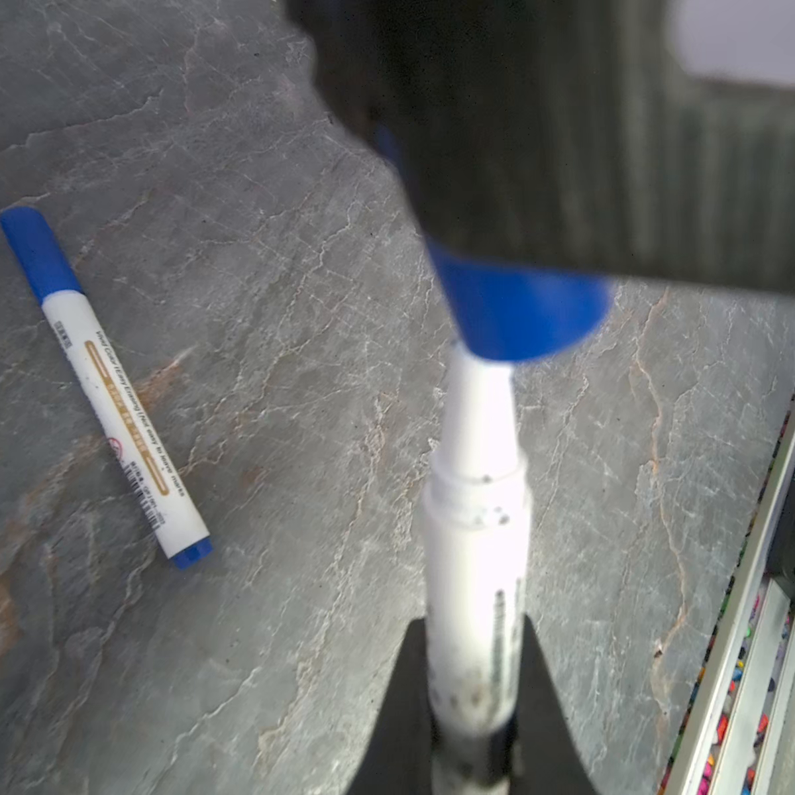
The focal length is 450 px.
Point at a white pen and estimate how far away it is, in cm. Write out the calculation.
Location: (135, 442)
Edge pixels: (17, 207), (195, 560)
Size in pixels = √((195 - 17)² + (560 - 207)²) = 395 px
Actual size ≈ 13.7 cm
Distance = focal length × actual size / size in pixels = 450 × 13.7 / 395 = 15.6 cm
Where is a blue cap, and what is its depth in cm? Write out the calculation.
Location: (24, 227)
Edge pixels: (16, 207), (58, 291)
Size in pixels = √((58 - 16)² + (291 - 207)²) = 94 px
Actual size ≈ 3.4 cm
Distance = focal length × actual size / size in pixels = 450 × 3.4 / 94 = 16.3 cm
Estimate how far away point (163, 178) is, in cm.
20.0
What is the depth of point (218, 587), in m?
0.169
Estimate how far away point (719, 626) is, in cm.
27.4
